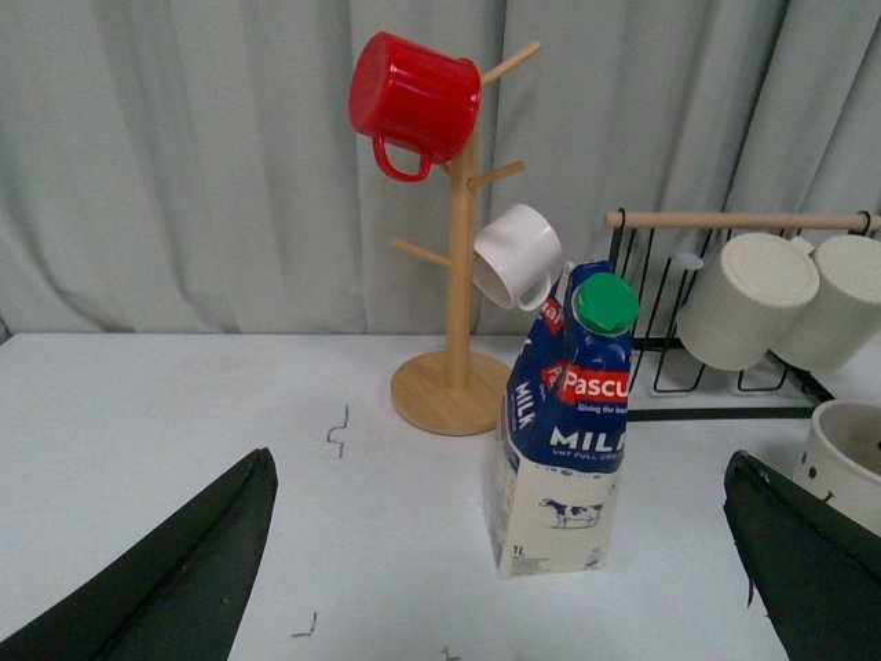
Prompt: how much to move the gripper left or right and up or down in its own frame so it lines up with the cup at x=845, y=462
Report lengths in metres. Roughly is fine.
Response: Right by 0.25 metres / down by 0.17 metres

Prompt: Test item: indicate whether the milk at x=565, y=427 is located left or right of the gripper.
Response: Right

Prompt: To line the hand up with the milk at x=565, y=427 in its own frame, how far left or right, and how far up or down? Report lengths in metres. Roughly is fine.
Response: Right by 0.06 metres / down by 0.12 metres

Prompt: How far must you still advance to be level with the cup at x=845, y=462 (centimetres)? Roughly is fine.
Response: 18 centimetres

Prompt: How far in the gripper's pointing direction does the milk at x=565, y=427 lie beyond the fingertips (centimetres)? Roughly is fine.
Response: 15 centimetres

